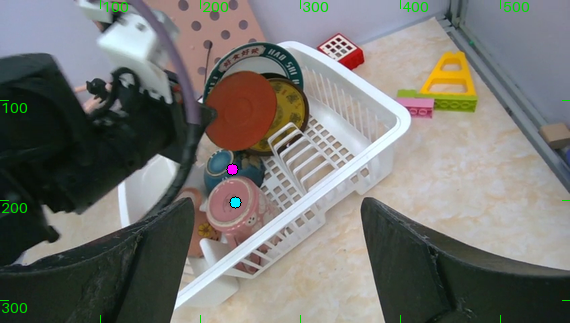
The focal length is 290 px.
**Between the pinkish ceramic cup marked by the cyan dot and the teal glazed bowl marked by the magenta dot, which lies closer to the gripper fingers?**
The answer is the pinkish ceramic cup.

